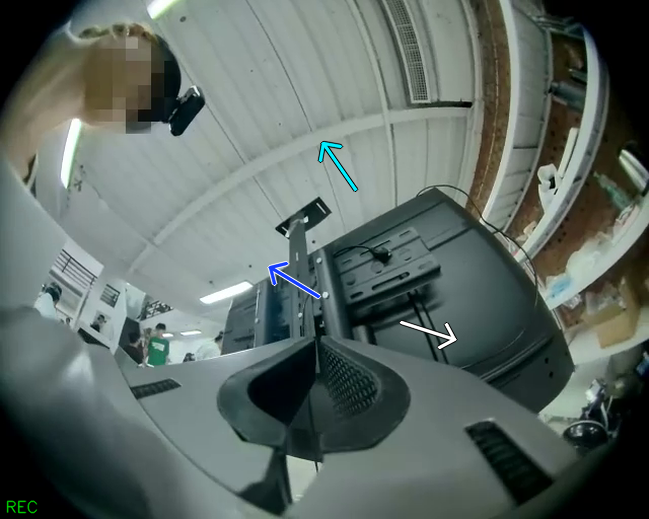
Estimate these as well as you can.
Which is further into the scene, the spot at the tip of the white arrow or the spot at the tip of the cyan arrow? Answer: spot at the tip of the cyan arrow
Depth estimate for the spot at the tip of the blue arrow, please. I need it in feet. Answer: 8.3
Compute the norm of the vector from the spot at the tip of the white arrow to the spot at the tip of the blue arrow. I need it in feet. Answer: 8.5
